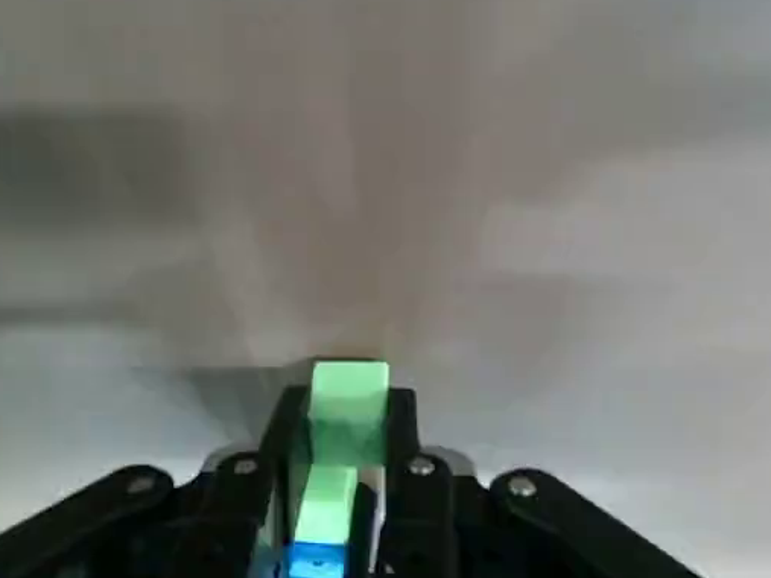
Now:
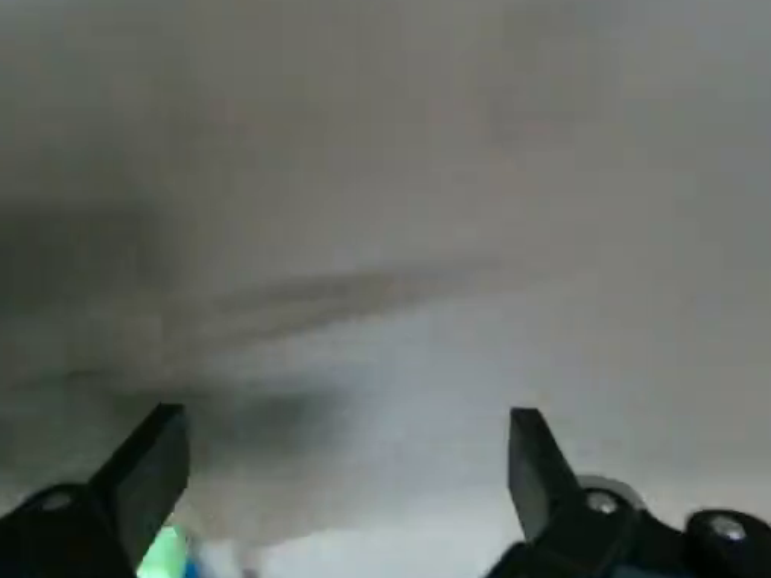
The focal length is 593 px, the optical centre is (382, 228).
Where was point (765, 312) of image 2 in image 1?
out of view
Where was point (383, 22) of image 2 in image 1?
out of view
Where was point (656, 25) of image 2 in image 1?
out of view
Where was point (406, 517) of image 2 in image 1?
[641, 489]
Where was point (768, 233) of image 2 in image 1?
out of view
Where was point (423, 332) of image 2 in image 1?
out of view
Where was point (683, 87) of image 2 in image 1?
out of view
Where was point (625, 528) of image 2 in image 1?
on the gripper
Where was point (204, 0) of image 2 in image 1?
out of view
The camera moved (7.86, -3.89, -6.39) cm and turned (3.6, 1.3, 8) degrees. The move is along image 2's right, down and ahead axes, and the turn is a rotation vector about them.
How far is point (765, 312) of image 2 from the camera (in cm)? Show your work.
Same point in image 1: out of view, so can't triangulate
Estimated depth ≈ 20.6 cm
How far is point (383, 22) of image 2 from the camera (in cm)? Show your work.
Same point in image 1: out of view, so can't triangulate
Estimated depth ≈ 16.2 cm
